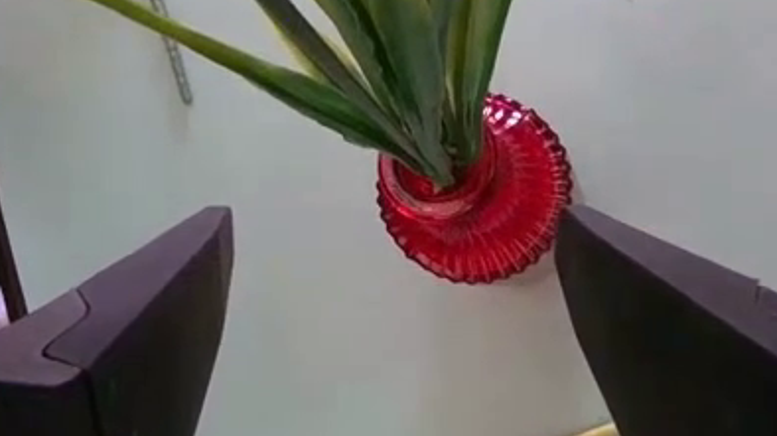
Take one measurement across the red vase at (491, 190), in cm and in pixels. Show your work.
Actual size ≈ 5.6 cm
Endpoints: (396, 243), (564, 151)
Apparent size = √((564 - 396)² + (243 - 151)²) = 192 px
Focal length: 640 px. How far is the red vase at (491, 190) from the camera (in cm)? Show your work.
Depth = focal length × actual size / apparent size = 640 × 5.6 / 192 = 18.7 cm
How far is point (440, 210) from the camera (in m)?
0.158
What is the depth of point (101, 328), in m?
0.064
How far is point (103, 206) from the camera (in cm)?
35.1
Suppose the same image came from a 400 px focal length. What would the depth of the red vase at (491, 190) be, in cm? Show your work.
Depth = focal length × actual size / apparent size = 400 × 5.6 / 192 = 11.7 cm
